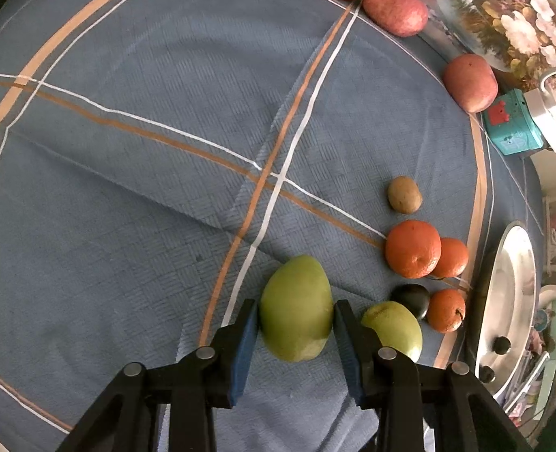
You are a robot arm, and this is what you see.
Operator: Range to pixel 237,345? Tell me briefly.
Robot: Its depth is about 8.4 cm.
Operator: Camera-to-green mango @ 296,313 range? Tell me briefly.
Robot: Looks like 10.9 cm.
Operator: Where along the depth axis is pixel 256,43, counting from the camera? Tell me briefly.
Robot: I'd estimate 14.9 cm.
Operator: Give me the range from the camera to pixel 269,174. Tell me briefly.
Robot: 14.1 cm, roughly.
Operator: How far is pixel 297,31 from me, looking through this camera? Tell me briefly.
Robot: About 16.1 cm.
